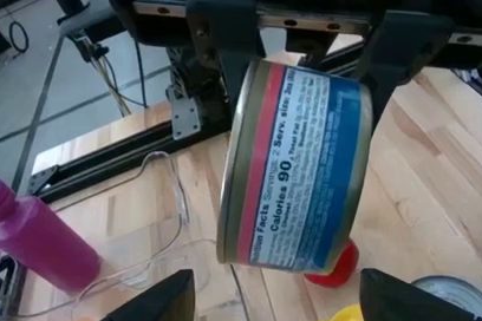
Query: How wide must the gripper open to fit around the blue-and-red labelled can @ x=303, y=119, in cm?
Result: The blue-and-red labelled can @ x=303, y=119 measures 4.5 cm across.
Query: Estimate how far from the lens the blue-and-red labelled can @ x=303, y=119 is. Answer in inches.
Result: The camera is separated from the blue-and-red labelled can @ x=303, y=119 by 4.9 in.
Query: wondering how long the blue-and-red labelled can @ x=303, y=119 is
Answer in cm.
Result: Judging from the image, the blue-and-red labelled can @ x=303, y=119 is about 7.3 cm long.
